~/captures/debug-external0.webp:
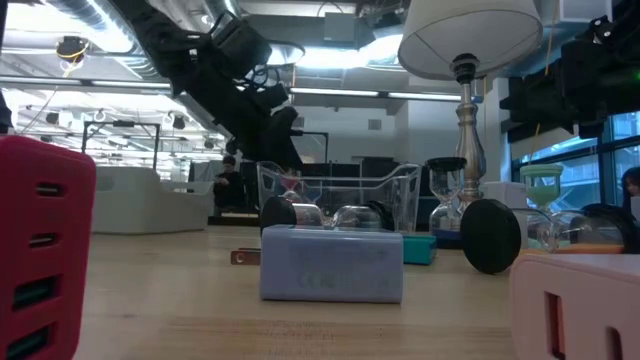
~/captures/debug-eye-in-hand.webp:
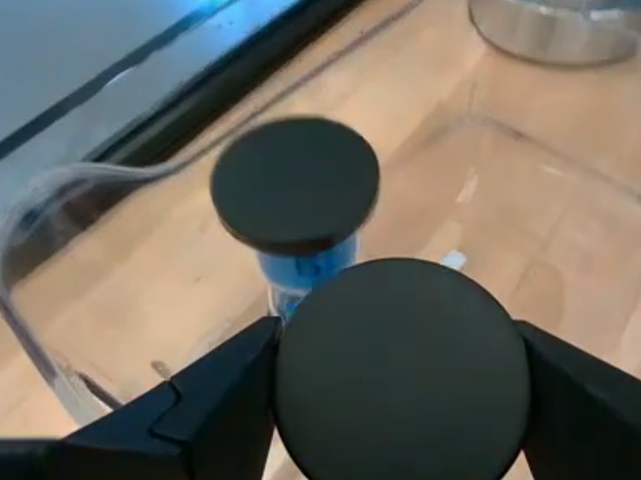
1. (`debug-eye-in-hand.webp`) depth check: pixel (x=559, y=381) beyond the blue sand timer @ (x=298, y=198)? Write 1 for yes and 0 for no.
0
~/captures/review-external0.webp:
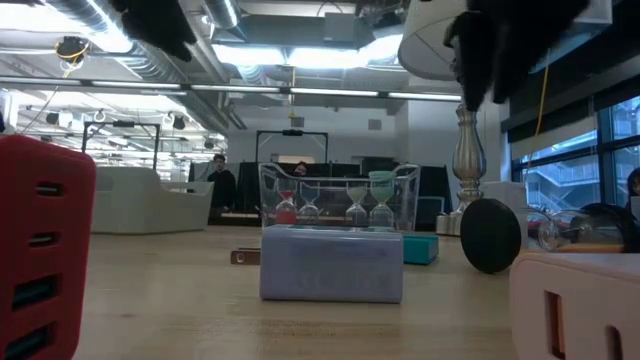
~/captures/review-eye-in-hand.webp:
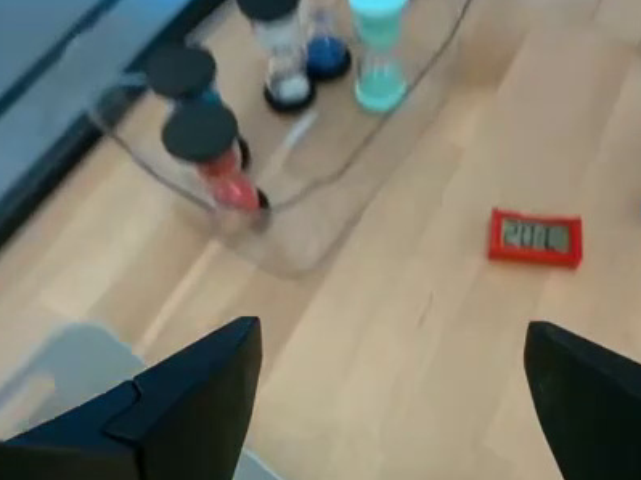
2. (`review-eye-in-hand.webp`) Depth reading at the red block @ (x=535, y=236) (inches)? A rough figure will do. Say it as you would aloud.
fourteen inches
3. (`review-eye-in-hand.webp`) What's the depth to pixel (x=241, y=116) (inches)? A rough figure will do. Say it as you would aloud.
eighteen inches
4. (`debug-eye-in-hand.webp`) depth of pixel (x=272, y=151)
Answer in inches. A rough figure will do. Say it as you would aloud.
six inches
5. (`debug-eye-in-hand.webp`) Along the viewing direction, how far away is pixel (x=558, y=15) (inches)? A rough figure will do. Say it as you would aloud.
twelve inches
